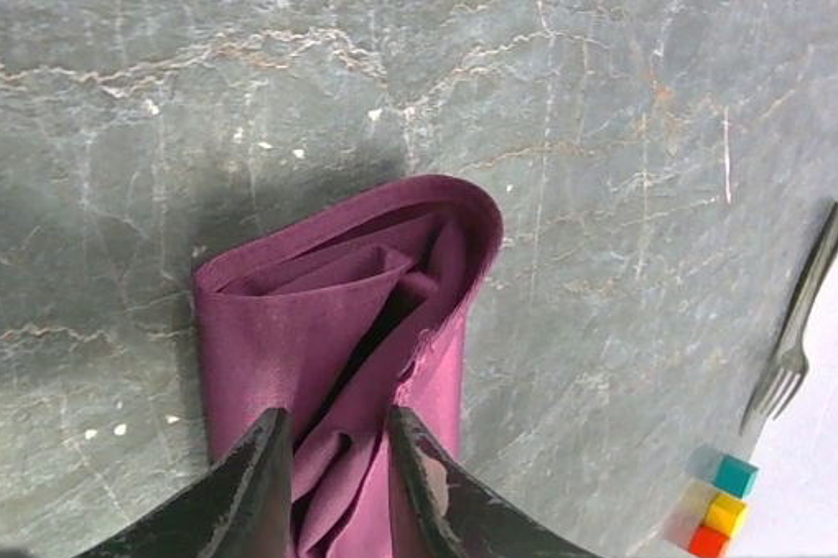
fingers to the cloth at 331,305 forward along the gripper's axis	1.2 inches.
